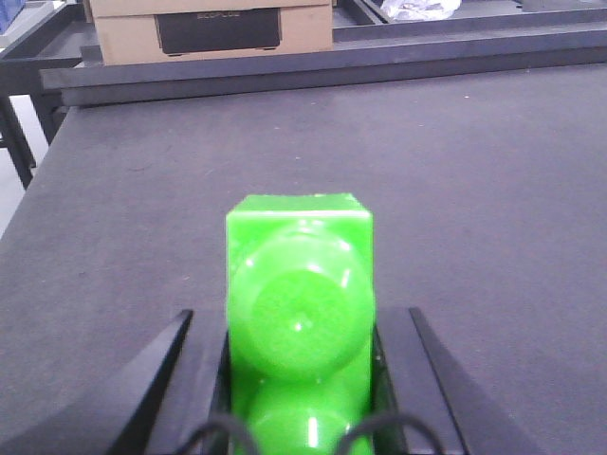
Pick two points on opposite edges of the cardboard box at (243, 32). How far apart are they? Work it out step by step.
Real span ~ 45.7 cm
Edges: (98, 32), (331, 32)
Span in the image = 331 - 98 = 233 px
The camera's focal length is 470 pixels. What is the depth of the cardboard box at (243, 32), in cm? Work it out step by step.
Distance = focal length * real span / span in the image = 470 * 45.7 / 233 = 92.2 cm
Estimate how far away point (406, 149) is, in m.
0.807
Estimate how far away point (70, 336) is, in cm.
50.5
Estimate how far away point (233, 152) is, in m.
0.815
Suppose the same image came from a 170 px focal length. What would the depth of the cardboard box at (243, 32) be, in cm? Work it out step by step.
Distance = focal length * real span / span in the image = 170 * 45.7 / 233 = 33.3 cm
